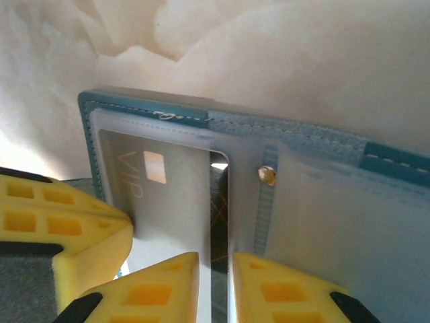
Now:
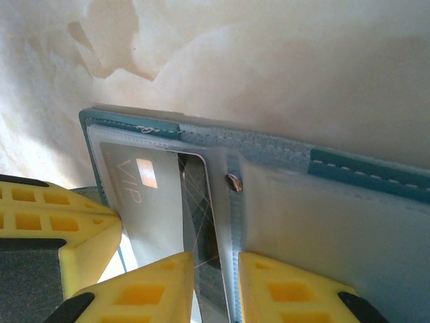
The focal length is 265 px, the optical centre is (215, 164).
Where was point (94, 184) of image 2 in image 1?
[88, 176]
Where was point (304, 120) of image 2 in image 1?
[357, 110]
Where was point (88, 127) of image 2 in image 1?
[91, 111]
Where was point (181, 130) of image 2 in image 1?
[209, 118]
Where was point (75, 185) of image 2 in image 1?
[61, 177]
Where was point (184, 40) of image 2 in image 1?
[224, 18]
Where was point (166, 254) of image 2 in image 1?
[173, 251]
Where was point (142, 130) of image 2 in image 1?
[160, 117]
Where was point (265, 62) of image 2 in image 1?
[320, 46]
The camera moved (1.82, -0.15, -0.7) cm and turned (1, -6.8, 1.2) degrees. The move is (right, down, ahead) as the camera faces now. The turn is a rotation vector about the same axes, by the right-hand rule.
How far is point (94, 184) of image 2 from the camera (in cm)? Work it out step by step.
Same point in image 1: (88, 176)
Lens distortion: small
Without the rotation = (88, 176) rotated by (-1, 6.8, -1.2) degrees = (125, 182)
Shift in x = 125 - 94 = 31 px
Pixels from centre = 125 - 215 = -90 px
Depth = (focal length × move right - pixels from centre × move ahead) / shift = (265 × 1.82 - (-90) × (-0.7)) / 31 = (482.3 - 63) / 31 = 419.3 / 31 = 13.5 cm
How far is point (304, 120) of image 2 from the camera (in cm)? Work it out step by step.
Same point in image 1: (357, 110)
Lens distortion: small
Without the rotation = (357, 110) rotated by (-1, 6.8, -1.2) degrees = (399, 107)
Shift in x = 399 - 304 = 95 px
Pixels from centre = 399 - 215 = 184 px
Depth = (focal length × move right - pixels from centre × move ahead) / shift = (265 × 1.82 - 184 × (-0.7)) / 95 = (482.3 - (-128.8)) / 95 = 611.1 / 95 = 6.4 cm
